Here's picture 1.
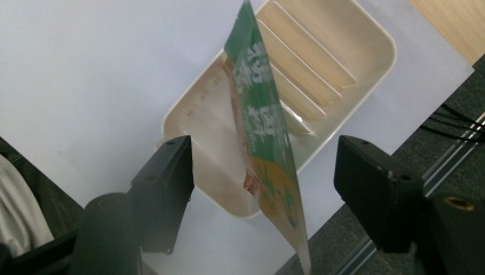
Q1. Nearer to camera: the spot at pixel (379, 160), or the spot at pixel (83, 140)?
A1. The closer one is the spot at pixel (379, 160).

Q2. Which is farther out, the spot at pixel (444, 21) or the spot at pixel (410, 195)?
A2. Probably the spot at pixel (444, 21).

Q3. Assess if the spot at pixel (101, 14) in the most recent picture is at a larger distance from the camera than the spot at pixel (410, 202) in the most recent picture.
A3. Yes

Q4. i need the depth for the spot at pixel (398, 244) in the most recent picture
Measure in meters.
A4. Maybe 0.073 meters.

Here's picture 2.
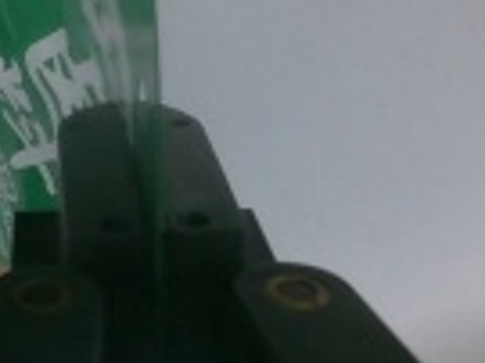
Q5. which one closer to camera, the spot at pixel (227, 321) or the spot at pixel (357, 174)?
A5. It's the spot at pixel (227, 321).

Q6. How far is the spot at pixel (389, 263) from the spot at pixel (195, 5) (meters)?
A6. I get 0.110 meters.

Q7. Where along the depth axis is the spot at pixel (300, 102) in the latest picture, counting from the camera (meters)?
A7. 0.275 meters, roughly.

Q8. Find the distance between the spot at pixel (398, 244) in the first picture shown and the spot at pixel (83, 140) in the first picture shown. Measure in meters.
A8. Around 0.368 meters.

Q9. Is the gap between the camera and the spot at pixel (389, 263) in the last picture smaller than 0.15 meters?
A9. No

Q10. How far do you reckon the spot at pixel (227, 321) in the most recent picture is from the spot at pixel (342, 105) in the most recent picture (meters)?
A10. About 0.205 meters apart.

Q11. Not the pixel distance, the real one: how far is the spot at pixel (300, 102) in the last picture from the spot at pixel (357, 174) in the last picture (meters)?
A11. My estimate is 0.031 meters.

